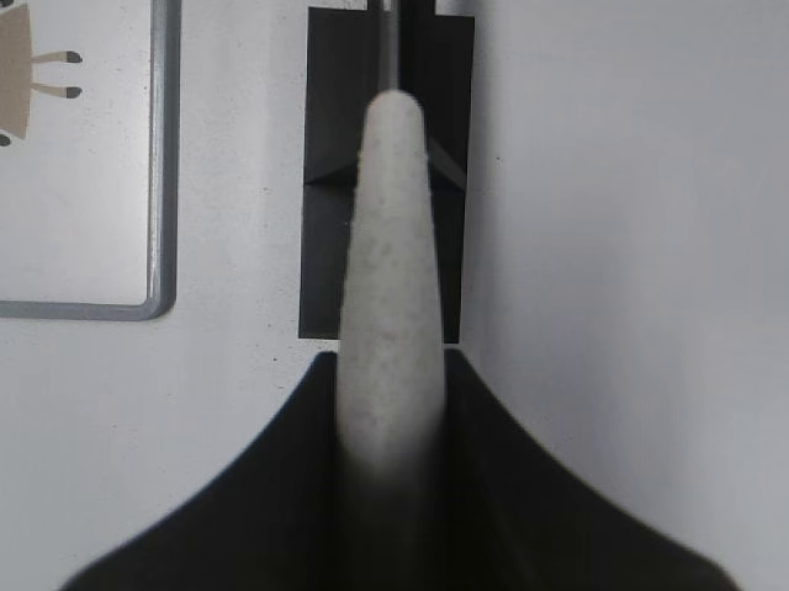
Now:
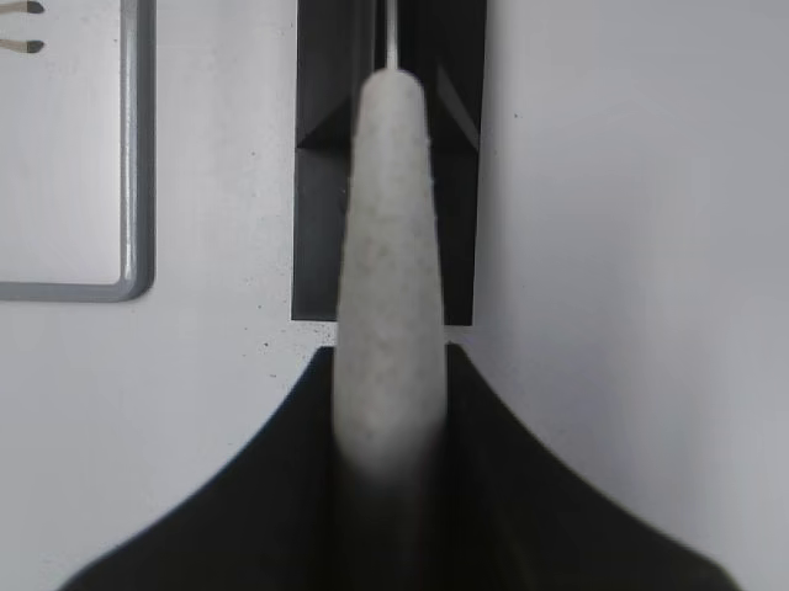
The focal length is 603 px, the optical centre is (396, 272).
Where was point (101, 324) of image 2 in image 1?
[126, 340]
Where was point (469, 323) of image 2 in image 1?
[456, 341]
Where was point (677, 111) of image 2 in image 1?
[641, 155]
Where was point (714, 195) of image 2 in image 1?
[674, 229]
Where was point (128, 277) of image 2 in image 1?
[154, 297]
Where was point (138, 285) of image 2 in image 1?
[162, 305]
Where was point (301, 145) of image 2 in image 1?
[309, 183]
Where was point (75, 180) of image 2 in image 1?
[107, 211]
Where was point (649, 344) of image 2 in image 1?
[617, 361]
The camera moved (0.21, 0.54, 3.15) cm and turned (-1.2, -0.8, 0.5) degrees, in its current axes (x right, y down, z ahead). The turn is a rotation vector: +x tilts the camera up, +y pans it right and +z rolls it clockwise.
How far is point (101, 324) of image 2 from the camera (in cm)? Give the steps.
Match in image 1: (126, 340)
Lens distortion: small
With the camera's turn undone = (126, 340) rotated by (1.2, 0.8, -0.5) degrees = (137, 329)
Disparity in x = 137 - 101 = 36 px
Pixels from centre = 137 - 396 = -259 px
Depth = (focal length · move right - pixels from centre · move ahead) / disparity = (603 · 0.21 - (-259) · 3.15) / 36 = (126.63 - (-815.85)) / 36 = 942.48 / 36 = 26.2 cm
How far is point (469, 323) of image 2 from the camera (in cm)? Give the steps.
Match in image 1: (456, 341)
Lens distortion: small
With the camera's turn undone = (456, 341) rotated by (1.2, 0.8, -0.5) degrees = (465, 328)
Disparity in y = 328 - 323 = 5 px, too small to triangulate
Depth by eye ≈ 26.7 cm
